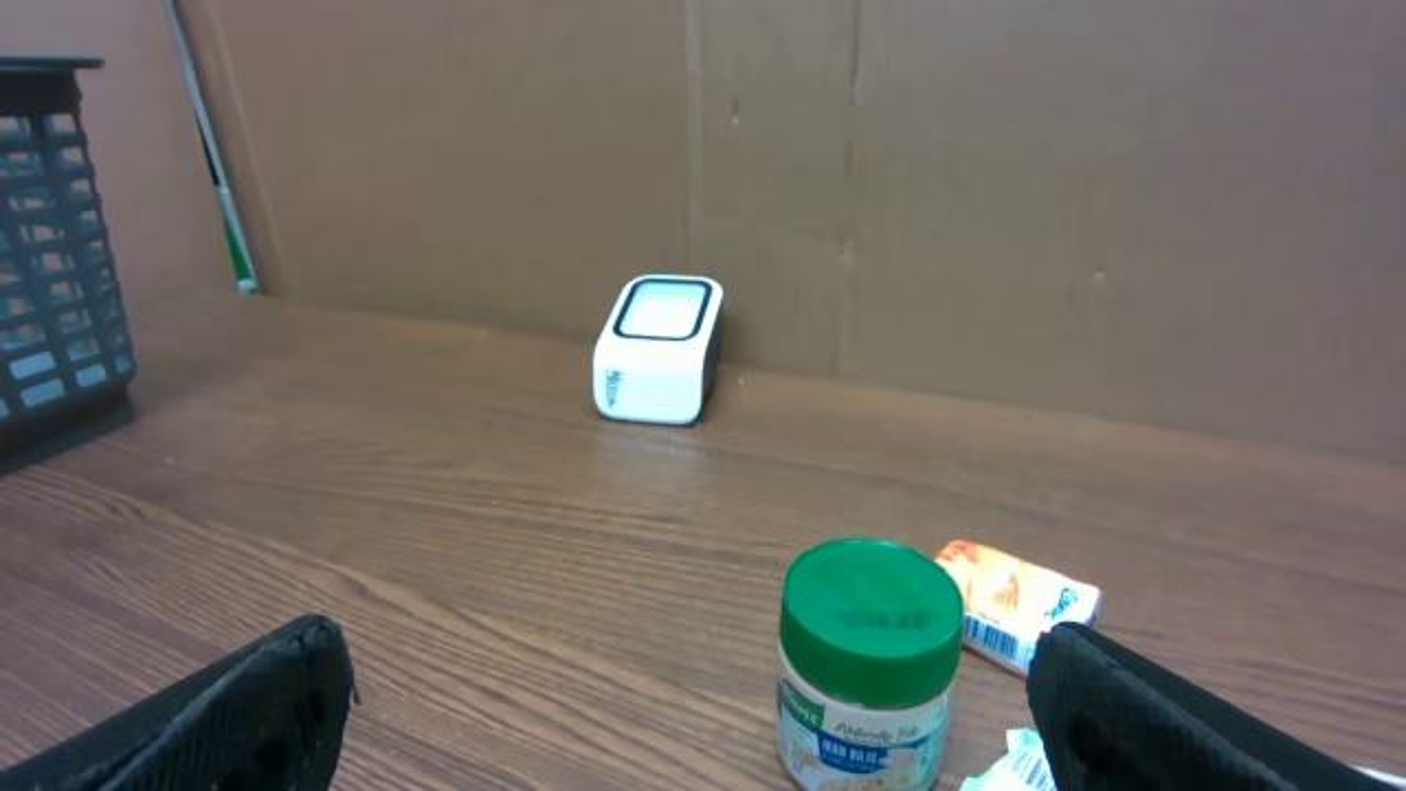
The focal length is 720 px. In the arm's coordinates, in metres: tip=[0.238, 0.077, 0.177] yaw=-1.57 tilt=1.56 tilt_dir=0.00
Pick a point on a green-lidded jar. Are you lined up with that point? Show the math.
Green-lidded jar: at (871, 600)
Going straight down, the gripper lands: below the picture
Gap right in the picture: about 0.061 m
Gap up in the picture: about 0.131 m
Picture right, in the arm's axes = (cos(yaw), sin(yaw)) = (cos(-1.57), sin(-1.57)) = (0.001, -1.000)
Picture up, in the arm's axes = (-sin(yaw), cos(yaw)) = (1.000, 0.001)
Move = gap right * picture right + gap up * picture up = 0.061 * (0.001, -1.000) + 0.131 * (1.000, 0.001) = (0.131, -0.061) m
Target = tip + move = (0.238, 0.077) + (0.131, -0.061) = (0.369, 0.016) m
Length of the move = sqrt(0.131^2 + (-0.061)^2) = 0.145 m
Lined up (within 0.02 m)? 0.145 >= 0.02, so no
